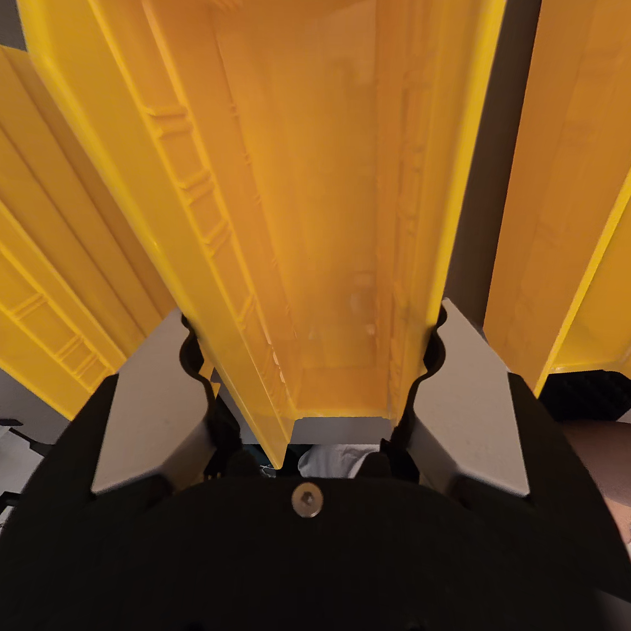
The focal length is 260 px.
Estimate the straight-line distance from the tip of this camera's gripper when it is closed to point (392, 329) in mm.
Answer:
53

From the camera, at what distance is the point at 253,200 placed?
6.57 inches

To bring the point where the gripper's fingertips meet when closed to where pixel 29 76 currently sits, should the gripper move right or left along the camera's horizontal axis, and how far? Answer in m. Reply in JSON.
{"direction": "left", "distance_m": 0.140}

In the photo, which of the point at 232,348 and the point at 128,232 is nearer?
the point at 232,348

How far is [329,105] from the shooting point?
0.146 meters

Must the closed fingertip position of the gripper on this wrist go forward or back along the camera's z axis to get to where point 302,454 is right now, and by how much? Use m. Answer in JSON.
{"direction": "forward", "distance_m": 0.563}

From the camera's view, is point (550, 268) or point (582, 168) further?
point (550, 268)

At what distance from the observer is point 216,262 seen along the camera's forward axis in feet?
0.406

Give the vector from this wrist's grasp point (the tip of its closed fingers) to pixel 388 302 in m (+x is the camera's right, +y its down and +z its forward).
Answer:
(0.045, 0.006, 0.008)

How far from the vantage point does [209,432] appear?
0.231ft

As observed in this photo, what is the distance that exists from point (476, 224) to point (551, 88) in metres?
0.086

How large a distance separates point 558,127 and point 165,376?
0.199m

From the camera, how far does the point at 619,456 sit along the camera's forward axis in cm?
26.8

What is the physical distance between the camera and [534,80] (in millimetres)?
141

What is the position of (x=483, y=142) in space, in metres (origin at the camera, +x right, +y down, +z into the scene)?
(0.108, -0.111, 0.171)

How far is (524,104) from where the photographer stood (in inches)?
6.02

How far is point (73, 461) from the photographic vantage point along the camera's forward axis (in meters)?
0.060

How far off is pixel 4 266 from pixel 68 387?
108 millimetres

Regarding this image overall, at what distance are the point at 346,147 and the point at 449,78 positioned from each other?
9.7 centimetres

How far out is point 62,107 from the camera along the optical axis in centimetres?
6.8

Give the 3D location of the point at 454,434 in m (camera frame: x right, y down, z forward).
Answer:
(0.034, 0.029, 0.065)

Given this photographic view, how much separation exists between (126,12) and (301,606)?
0.500ft

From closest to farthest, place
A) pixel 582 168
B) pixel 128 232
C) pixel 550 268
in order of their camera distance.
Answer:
pixel 582 168, pixel 550 268, pixel 128 232

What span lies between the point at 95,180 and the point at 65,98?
123 mm

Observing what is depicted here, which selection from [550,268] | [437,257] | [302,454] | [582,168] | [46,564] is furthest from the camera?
[302,454]

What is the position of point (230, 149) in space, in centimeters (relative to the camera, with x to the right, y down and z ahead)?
(-4.5, -8.7, 13.9)

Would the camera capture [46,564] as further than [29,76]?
No
